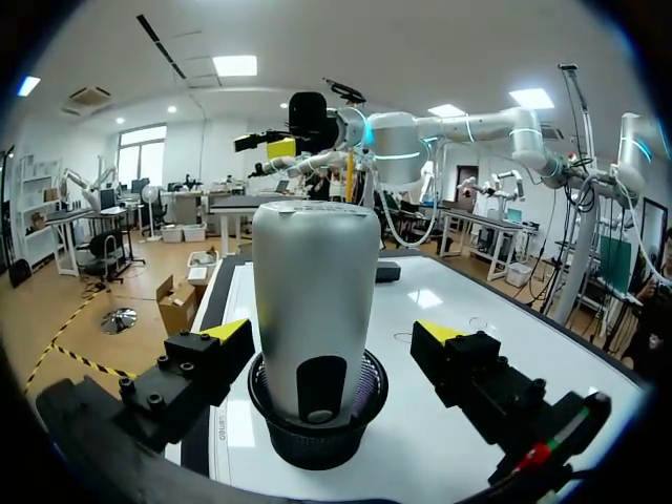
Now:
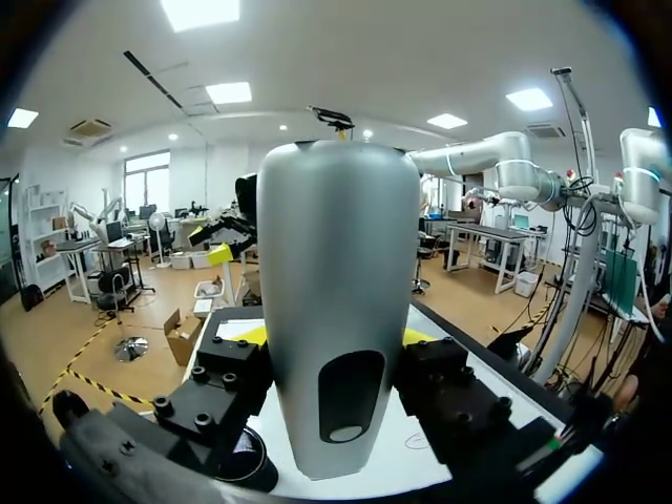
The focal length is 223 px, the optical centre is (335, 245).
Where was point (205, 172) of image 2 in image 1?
[201, 147]
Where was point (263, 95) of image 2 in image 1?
[269, 70]
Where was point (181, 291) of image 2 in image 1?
[172, 263]
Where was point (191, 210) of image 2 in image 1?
[185, 183]
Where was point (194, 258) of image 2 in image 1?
[186, 231]
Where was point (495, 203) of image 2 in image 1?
[490, 193]
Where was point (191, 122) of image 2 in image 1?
[193, 94]
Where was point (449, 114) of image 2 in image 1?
[451, 105]
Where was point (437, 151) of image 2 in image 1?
[456, 119]
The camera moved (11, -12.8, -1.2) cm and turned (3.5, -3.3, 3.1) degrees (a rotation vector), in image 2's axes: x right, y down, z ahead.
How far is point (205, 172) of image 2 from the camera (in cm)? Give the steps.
In image 1: (201, 147)
Lens distortion: too large to triangulate
Depth by eye ≈ 436.8 cm
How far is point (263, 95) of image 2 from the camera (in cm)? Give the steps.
In image 1: (269, 70)
Lens distortion: too large to triangulate
Depth by eye ≈ 255.2 cm
